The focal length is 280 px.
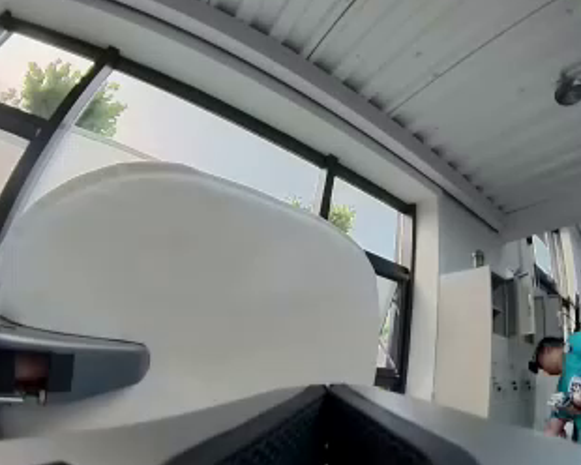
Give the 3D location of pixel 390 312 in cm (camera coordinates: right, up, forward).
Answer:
(79.4, -63.4, 210.4)

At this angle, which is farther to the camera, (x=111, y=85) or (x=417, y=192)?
(x=417, y=192)

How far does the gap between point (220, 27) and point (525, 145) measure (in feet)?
7.556

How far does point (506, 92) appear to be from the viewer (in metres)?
1.446

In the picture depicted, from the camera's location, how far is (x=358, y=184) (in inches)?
86.79

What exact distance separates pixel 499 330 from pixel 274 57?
221.5cm

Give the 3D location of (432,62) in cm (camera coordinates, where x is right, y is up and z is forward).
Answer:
(83.7, 105.7, 147.2)

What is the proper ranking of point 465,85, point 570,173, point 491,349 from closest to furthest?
point 491,349 → point 465,85 → point 570,173

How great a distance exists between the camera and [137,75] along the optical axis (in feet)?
5.294

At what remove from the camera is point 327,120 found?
1.798 m

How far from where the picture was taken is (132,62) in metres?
1.612

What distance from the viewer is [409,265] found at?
2145 mm

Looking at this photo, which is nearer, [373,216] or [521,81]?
[521,81]

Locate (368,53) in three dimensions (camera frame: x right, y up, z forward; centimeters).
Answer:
(45.3, 111.1, 155.4)

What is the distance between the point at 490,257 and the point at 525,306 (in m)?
1.126

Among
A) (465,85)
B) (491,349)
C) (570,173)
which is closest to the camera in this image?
(491,349)

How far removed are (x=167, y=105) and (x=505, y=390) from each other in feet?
9.079

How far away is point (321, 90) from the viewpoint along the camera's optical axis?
169.8 centimetres

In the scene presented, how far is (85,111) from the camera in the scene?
1452 millimetres

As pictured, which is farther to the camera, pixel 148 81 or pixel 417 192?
pixel 417 192

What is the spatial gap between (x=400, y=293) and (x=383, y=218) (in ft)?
2.154

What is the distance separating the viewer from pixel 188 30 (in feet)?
4.835

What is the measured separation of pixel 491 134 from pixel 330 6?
1455 millimetres
